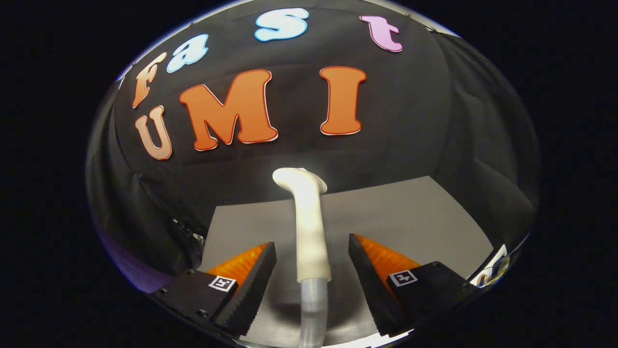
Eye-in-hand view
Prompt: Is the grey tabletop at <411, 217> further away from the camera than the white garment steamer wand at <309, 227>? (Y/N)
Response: Y

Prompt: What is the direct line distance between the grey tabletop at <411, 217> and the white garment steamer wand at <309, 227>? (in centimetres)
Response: About 19.1 cm

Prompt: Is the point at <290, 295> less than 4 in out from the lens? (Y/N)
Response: N

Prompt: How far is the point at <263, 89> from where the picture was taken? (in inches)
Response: About 17.3 in

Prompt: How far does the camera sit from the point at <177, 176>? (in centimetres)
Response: About 59.5 cm

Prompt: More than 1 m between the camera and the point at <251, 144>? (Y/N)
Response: N

